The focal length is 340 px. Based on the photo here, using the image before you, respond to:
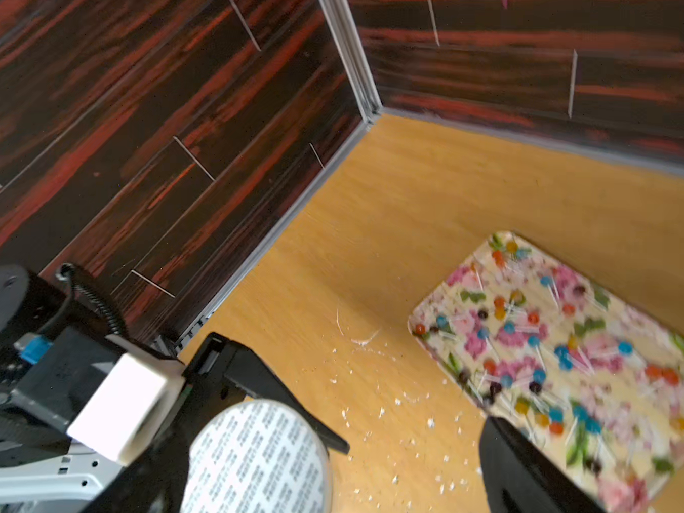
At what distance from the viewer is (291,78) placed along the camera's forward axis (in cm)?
72.6

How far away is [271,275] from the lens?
0.705m

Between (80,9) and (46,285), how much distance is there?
484mm

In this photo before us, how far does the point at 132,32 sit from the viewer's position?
505 mm

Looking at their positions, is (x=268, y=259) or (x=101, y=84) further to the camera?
(x=268, y=259)

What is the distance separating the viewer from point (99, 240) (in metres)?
0.585

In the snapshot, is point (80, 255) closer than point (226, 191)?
Yes

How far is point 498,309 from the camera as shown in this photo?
491mm

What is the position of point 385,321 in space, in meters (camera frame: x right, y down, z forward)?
(0.070, 0.097, 0.555)

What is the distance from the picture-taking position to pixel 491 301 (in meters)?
0.503

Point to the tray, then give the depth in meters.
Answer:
(678, 350), 0.396 meters

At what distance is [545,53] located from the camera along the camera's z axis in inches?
20.28

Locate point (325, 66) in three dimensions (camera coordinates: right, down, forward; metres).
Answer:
(-0.038, -0.411, 0.772)

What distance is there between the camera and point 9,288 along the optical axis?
175mm

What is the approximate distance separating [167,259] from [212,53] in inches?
14.97

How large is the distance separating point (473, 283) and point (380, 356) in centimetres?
17.6

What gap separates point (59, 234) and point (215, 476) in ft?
1.981

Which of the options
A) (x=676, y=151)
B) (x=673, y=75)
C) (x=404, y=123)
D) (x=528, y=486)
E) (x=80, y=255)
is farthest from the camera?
(x=404, y=123)
